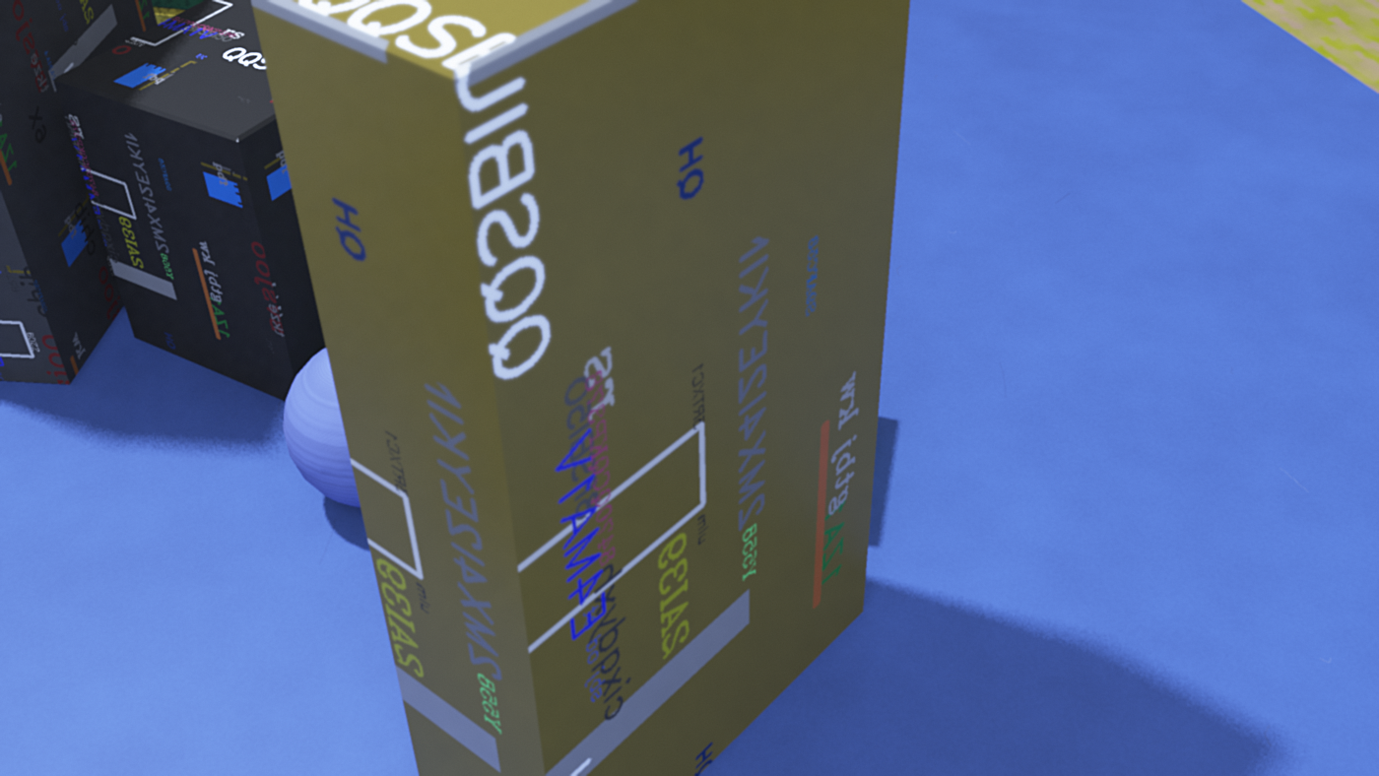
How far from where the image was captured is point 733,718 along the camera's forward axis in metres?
0.294

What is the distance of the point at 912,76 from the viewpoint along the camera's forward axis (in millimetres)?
516

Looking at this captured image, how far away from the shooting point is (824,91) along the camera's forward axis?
22.7 centimetres

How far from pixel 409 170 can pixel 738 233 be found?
0.059 meters

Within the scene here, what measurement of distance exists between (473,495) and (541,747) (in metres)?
0.051

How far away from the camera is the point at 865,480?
0.974 ft

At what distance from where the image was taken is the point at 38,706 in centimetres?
30.9

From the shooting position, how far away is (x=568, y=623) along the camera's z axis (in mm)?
231

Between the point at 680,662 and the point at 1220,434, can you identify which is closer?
the point at 680,662

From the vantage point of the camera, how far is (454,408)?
20.3 centimetres

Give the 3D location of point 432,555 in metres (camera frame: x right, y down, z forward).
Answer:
(-0.039, 0.026, 0.231)

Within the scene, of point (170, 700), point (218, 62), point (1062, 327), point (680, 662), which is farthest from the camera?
point (1062, 327)

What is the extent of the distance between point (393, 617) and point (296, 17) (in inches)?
4.35

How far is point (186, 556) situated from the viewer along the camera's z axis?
342mm

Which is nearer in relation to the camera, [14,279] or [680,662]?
[680,662]

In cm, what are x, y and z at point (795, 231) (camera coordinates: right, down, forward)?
(1.7, -2.5, 23.7)

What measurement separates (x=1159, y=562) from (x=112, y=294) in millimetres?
281

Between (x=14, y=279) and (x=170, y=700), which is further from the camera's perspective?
(x=14, y=279)

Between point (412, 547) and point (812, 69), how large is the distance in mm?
95

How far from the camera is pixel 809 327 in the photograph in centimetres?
25.3

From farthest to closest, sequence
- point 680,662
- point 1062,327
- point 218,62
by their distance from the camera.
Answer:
point 1062,327 → point 218,62 → point 680,662

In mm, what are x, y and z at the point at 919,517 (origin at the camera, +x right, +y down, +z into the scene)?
(53, 30, 347)

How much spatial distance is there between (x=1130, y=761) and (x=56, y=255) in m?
0.282
